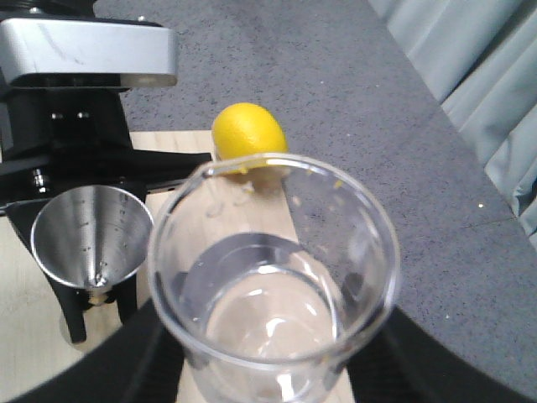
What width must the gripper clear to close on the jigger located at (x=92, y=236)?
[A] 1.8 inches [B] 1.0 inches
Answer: A
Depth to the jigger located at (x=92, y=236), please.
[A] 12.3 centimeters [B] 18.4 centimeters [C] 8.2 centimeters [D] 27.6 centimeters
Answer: B
